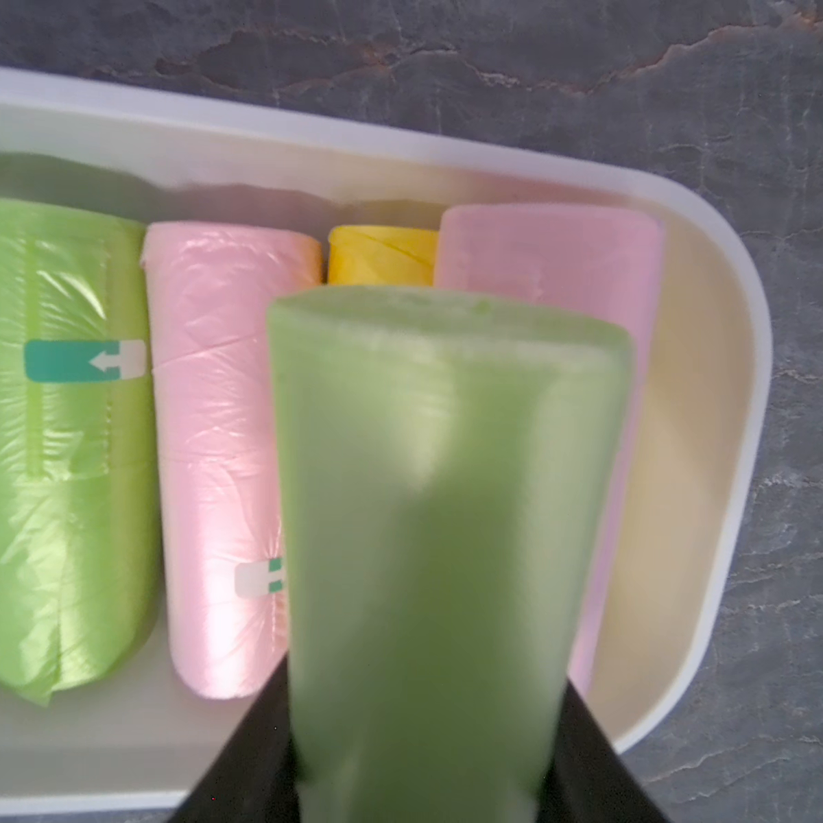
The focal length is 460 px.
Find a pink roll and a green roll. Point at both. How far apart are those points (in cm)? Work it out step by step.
Pink roll: pixel (217, 269), depth ≈ 11.9 cm
Green roll: pixel (39, 293), depth ≈ 11.3 cm
Difference in the image plane ≈ 4.2 cm
Depth difference = 11.9 - 11.3 = 0.6 cm
Distance = √(difference in the image plane² + depth difference²) = √(4.2² + 0.6²) = 4.2 cm
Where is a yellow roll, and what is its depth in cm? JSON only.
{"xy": [377, 255], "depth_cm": 12.5}
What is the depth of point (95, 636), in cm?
13.4
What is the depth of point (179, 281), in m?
0.119
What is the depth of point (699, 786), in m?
0.247
